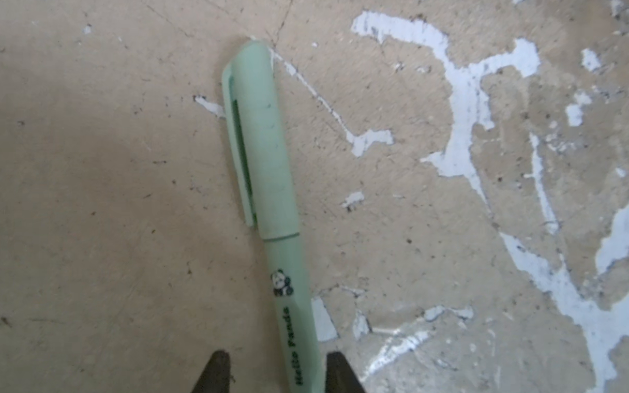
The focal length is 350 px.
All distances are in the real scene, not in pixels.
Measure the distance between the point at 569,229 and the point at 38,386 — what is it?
18.5 cm

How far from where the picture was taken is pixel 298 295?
4.17 inches

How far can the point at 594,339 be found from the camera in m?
0.139

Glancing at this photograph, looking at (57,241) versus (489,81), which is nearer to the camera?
(57,241)

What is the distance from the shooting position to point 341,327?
0.392 ft

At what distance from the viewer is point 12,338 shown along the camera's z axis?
0.098 metres

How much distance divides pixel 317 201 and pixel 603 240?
0.107m

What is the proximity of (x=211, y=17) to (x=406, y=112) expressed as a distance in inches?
2.95

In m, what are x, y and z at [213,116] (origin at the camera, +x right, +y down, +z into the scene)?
(-0.034, -0.025, 0.113)

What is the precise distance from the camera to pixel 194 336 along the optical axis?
0.359 feet

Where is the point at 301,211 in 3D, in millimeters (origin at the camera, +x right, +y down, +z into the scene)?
(-5, 4, 118)

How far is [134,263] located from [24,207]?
0.038 metres

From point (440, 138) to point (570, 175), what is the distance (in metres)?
0.051

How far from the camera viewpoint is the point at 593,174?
0.463 feet

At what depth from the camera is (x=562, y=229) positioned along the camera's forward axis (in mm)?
137

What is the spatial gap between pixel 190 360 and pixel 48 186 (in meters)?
0.068

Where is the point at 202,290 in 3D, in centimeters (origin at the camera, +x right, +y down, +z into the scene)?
(-3.7, 2.8, 11.0)

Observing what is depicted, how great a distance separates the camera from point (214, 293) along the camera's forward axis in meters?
0.111

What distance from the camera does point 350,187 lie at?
122mm

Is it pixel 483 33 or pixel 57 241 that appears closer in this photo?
pixel 57 241
